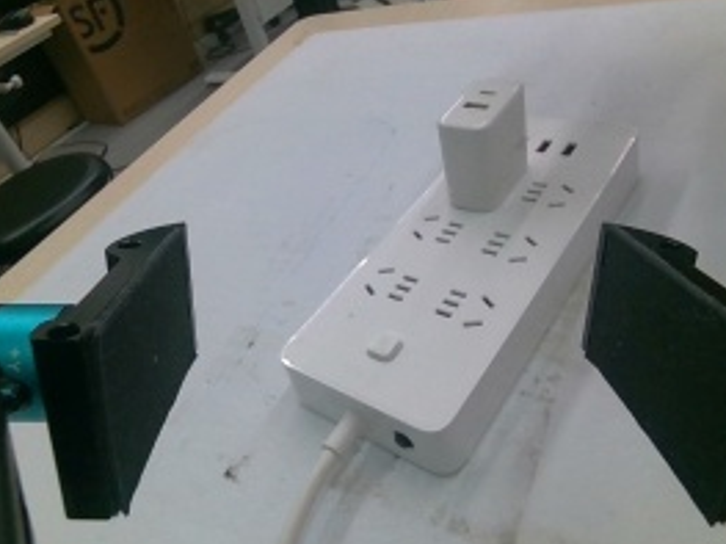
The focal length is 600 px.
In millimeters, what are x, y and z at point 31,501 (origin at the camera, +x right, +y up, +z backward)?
(-154, -107, -273)

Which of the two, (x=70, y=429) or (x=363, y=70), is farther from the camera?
(x=363, y=70)

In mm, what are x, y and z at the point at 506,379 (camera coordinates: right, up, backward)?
(58, -44, -248)

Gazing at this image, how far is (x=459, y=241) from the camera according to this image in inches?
11.42

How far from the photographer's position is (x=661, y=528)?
0.203 m

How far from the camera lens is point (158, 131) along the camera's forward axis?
2.305m

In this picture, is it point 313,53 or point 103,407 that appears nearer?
point 103,407

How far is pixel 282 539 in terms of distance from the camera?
221 millimetres

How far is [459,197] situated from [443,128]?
40 millimetres

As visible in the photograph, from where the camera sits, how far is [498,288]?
26.2 centimetres

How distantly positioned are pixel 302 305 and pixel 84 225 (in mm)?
252

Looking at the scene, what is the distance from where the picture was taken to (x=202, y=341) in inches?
12.90

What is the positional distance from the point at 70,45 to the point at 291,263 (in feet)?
7.689

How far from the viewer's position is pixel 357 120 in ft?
1.574

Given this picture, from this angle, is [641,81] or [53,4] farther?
[53,4]

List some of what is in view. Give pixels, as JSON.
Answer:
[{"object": "cord", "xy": [299, 512]}]

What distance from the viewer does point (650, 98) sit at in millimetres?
397

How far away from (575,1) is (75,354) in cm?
59.1
